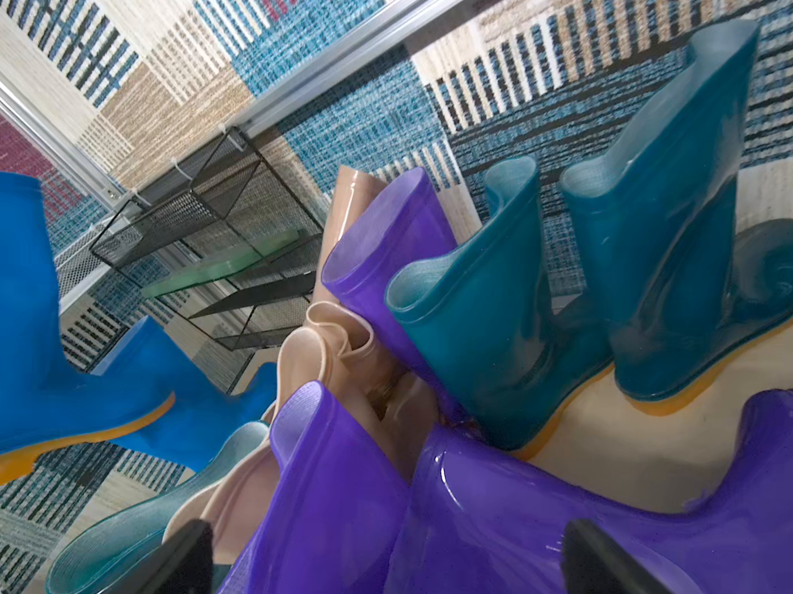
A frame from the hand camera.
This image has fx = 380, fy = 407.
For the short teal boot at pixel 691,287 versus the tall purple rain boot at pixel 777,554 in the camera frame, the vertical direction is up.
Horizontal centring requires the tall purple rain boot at pixel 777,554 to move toward the left.
Increasing the gripper's distance from the short teal boot at pixel 691,287 requires a lateral move to the left.
